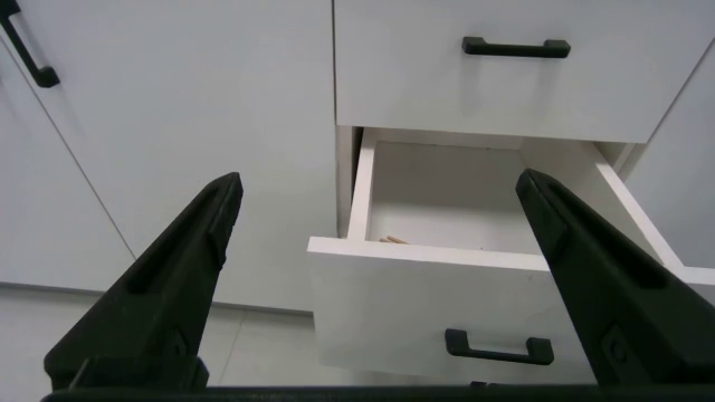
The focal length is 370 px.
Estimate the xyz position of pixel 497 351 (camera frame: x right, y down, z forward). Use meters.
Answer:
(0.142, 0.144, 0.361)

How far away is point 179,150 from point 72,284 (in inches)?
17.11

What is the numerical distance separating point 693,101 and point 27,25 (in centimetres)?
72.9

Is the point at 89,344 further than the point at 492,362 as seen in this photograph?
No

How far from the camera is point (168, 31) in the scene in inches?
15.20

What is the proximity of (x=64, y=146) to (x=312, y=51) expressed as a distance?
0.374m

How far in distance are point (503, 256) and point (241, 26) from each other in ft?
1.102

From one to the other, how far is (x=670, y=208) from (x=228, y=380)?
776 millimetres

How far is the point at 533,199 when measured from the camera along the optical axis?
12.1cm

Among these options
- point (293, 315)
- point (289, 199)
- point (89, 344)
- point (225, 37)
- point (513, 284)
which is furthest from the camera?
point (293, 315)

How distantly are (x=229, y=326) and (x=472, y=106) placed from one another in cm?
63.6

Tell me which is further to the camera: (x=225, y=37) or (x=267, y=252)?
(x=267, y=252)

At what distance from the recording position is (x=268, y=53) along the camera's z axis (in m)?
0.392

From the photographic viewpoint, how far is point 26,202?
1.856ft

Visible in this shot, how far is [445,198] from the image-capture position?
600 mm

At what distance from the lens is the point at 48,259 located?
0.652 metres

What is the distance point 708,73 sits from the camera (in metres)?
0.375

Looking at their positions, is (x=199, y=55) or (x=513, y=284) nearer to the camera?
(x=513, y=284)

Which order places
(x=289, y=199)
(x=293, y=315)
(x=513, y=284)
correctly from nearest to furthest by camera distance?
(x=513, y=284), (x=289, y=199), (x=293, y=315)

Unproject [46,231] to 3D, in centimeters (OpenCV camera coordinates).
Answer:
(-51.0, 4.1, 60.4)

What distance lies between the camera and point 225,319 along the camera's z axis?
2.518ft

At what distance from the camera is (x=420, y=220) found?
1.851ft

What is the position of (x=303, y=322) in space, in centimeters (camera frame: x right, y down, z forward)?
(-10.7, 24.2, 76.6)
